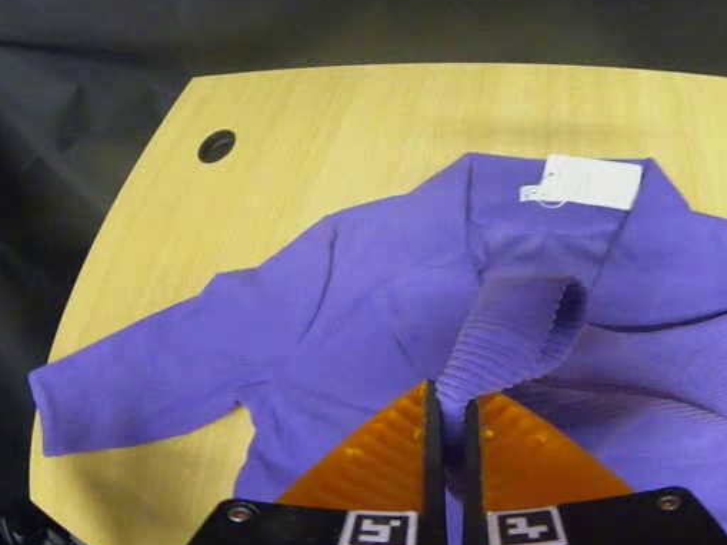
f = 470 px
Need to know the nearer one: point column 614, row 24 or point column 433, row 442. -> Point column 433, row 442
What's the camera depth reading for point column 170, row 167? -> 549 mm
Am I right that point column 712, row 267 is closer to the camera than point column 373, row 231, or not? Reply YES or NO. -> YES
what is distance of point column 393, row 420 to the camera -> 125 mm
Straight-line distance, point column 614, row 24 to point column 712, row 267? -> 276 mm
distance camera point column 244, row 481 -> 337 mm
I need the actual distance from point column 393, row 420 to point column 244, row 481, not the on-screen one. -> 283 mm
